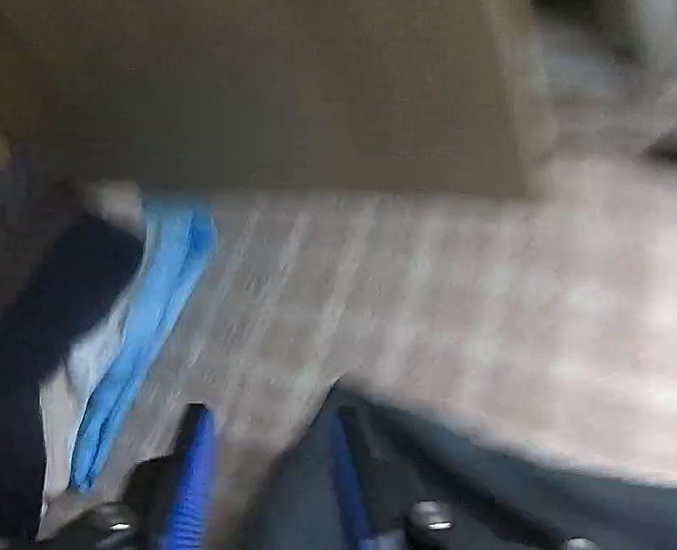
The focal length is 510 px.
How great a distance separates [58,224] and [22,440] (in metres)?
0.16

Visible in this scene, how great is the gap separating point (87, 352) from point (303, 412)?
0.16 metres

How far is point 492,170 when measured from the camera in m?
0.29

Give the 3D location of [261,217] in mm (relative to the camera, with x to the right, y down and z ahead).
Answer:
(-60, -45, 399)

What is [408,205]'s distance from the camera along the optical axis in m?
0.34

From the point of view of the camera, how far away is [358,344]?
0.30m

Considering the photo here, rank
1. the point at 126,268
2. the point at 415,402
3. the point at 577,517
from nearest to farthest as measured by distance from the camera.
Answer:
the point at 577,517
the point at 415,402
the point at 126,268

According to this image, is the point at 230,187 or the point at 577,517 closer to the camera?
the point at 577,517

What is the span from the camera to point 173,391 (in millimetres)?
346

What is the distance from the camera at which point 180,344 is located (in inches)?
14.48

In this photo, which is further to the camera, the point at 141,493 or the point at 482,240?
the point at 482,240

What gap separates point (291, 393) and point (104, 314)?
146 millimetres

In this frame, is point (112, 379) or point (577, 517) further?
point (112, 379)

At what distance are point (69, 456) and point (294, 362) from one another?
0.599 ft

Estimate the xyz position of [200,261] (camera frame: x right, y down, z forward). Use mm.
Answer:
(-110, -11, 400)

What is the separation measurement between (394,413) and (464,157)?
14.9 cm

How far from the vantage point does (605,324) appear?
0.781 feet

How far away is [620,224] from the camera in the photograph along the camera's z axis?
259mm

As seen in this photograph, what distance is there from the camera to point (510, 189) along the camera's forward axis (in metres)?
0.29

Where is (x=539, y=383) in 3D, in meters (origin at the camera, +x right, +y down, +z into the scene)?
(0.102, 0.053, 0.240)

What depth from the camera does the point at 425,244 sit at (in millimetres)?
316

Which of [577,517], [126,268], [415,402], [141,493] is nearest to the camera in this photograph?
[141,493]

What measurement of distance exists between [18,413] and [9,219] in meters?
0.14
